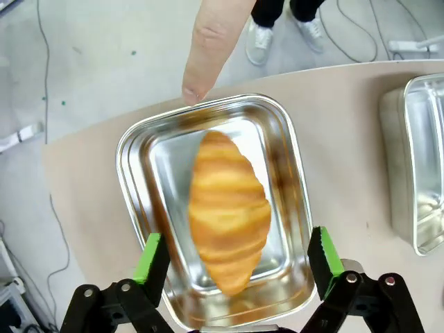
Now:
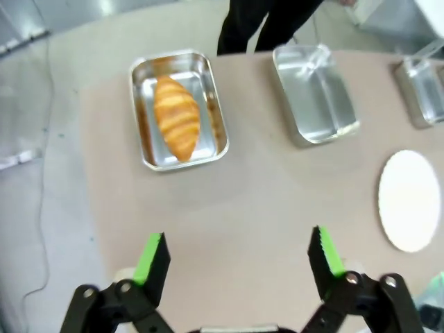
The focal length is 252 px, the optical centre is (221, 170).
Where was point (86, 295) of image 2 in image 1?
on the gripper
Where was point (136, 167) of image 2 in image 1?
hidden
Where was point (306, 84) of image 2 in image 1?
[423, 125]
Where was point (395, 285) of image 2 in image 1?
on the gripper
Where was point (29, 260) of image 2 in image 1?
[48, 241]
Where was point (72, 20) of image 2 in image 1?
out of view
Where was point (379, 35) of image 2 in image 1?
out of view
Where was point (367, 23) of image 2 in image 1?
out of view
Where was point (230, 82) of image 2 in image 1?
[316, 127]
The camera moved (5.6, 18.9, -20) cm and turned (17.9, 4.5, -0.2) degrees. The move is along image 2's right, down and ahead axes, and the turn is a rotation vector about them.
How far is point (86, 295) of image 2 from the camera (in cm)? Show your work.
Same point in image 1: it moves with the camera, so can't triangulate
Estimated depth ≈ 8.6 cm
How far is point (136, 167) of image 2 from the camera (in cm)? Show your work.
Same point in image 1: hidden, so can't triangulate
Estimated depth ≈ 38.6 cm
